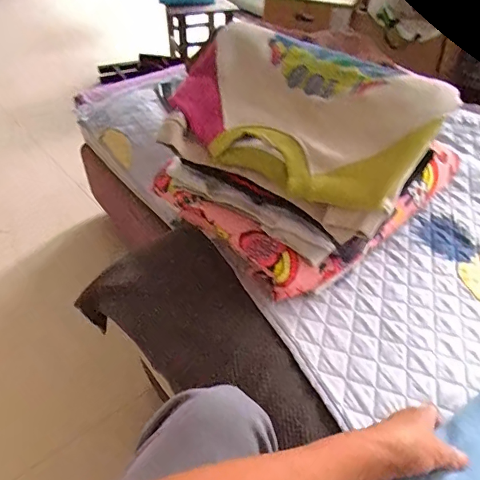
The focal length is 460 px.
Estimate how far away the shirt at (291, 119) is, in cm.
65.0
